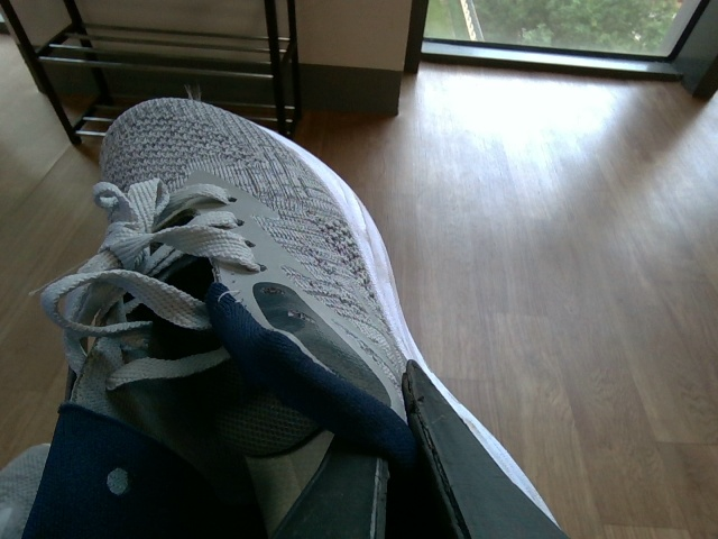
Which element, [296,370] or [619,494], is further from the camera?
[619,494]

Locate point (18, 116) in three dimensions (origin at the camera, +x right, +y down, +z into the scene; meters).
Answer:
(-0.845, -0.393, 1.096)

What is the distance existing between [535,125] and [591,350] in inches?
28.00

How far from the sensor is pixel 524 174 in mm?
1033

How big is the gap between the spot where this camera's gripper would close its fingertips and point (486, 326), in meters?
0.68

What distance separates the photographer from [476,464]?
6.6 cm

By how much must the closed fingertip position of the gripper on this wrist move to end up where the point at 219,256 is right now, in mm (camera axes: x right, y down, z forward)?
(-41, -27, 6)

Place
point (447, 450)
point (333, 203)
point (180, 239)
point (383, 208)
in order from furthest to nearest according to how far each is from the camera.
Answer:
point (383, 208)
point (333, 203)
point (180, 239)
point (447, 450)

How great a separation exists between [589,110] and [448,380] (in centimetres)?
101.2

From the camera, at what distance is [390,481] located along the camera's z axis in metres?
0.07

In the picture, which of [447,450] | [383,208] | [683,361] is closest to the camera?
[447,450]

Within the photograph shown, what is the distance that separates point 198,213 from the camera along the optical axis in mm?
133

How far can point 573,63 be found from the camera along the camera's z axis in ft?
4.50

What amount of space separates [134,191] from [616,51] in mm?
1690

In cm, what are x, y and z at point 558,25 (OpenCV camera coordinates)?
(61.7, -77.5, 137.4)

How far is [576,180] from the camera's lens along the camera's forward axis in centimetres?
103.3

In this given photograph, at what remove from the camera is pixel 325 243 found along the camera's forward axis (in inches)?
5.60

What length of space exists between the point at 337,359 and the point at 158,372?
0.05 meters

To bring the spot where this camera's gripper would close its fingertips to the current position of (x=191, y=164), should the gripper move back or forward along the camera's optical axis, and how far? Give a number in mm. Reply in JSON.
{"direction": "forward", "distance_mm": 67}

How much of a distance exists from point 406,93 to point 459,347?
0.84 m

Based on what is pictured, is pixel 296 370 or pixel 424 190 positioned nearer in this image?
pixel 296 370

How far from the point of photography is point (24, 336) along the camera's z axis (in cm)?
69.9

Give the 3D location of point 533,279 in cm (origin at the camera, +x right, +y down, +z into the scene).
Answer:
(31.9, 0.8, 81.6)

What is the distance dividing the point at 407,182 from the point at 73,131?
78.0 centimetres

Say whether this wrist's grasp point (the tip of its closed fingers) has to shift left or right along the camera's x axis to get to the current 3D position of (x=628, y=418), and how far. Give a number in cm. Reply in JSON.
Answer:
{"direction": "right", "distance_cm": 39.0}

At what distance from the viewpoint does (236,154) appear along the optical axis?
0.558ft

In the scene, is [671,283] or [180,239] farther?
[671,283]
